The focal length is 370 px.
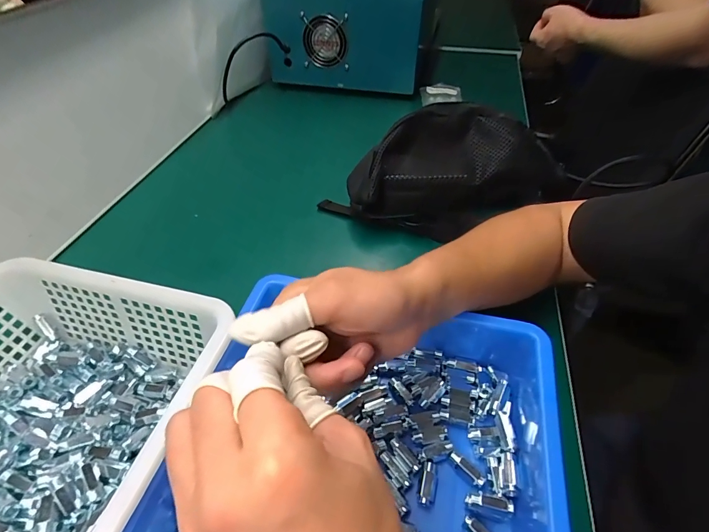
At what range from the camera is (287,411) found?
5.21 inches

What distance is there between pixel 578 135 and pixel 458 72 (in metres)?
0.53

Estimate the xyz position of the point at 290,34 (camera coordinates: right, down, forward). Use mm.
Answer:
(-118, -426, 694)

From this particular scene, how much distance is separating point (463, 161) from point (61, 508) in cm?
48.0

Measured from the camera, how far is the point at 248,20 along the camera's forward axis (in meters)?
0.69

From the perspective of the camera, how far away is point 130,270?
0.61 m

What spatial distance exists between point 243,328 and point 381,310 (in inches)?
2.99

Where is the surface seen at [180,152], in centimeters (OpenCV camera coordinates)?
(-29.7, -19.4, 63.6)

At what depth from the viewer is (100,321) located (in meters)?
0.33

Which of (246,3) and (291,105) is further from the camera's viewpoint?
(291,105)

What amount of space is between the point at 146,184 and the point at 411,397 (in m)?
0.55

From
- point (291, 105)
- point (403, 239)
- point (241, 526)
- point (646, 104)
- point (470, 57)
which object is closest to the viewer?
point (241, 526)

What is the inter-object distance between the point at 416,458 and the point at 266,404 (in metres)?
0.19

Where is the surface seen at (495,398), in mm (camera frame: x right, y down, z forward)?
(114, 107, 300)

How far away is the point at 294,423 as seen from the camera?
0.427ft

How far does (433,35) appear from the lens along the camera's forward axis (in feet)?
2.89

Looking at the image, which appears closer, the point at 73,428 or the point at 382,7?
the point at 73,428

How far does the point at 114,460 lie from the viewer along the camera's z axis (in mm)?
255

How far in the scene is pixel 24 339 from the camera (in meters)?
0.33

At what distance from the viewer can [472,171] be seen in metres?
0.46

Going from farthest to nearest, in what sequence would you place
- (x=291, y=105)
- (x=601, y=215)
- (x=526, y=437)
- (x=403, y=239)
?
(x=291, y=105) → (x=403, y=239) → (x=601, y=215) → (x=526, y=437)

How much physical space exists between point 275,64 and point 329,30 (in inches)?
4.94

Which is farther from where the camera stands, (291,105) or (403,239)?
(291,105)
